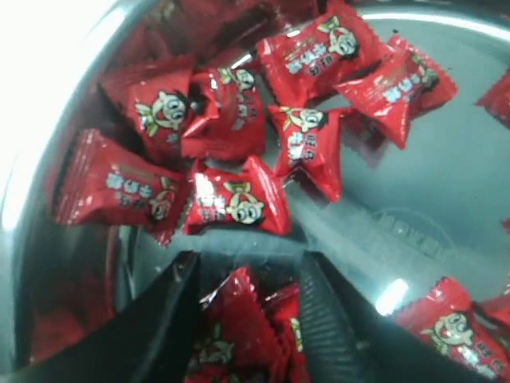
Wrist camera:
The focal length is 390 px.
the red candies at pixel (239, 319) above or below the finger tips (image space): below
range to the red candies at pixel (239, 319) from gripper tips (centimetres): 1.2
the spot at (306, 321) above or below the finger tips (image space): below
